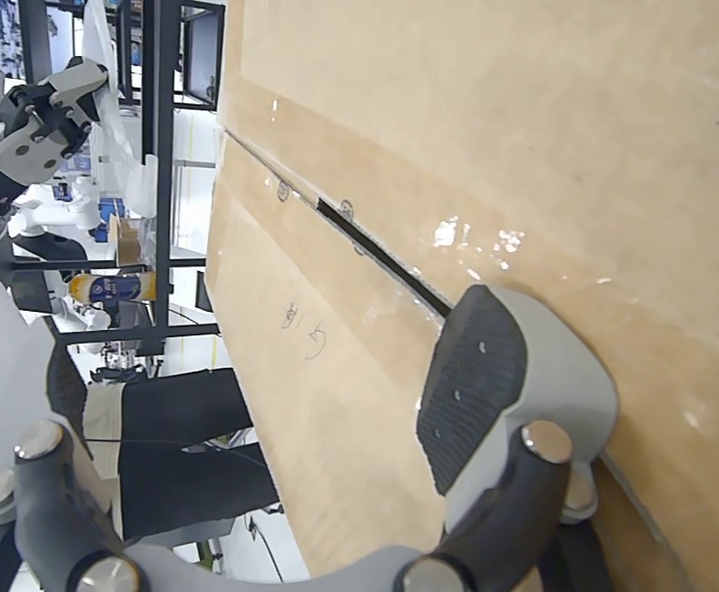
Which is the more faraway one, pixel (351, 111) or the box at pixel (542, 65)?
Pixel (351, 111)
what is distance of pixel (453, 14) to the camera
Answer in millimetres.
107 mm
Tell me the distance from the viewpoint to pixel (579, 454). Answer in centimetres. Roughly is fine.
8 cm
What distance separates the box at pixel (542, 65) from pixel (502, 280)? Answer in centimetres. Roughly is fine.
5 cm
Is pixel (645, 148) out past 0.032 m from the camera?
Yep
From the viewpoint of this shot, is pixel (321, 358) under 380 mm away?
Yep
